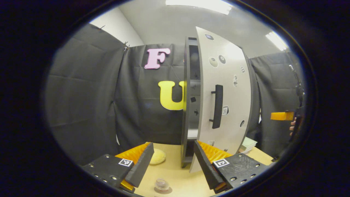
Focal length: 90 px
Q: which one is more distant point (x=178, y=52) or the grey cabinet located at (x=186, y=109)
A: point (x=178, y=52)
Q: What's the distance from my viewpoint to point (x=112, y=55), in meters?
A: 0.750
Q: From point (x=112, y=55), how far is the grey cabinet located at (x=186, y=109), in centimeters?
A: 112.1
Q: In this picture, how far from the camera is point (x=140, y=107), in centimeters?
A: 85.9
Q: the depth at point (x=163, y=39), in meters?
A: 2.095
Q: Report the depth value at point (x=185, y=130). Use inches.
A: 16.0
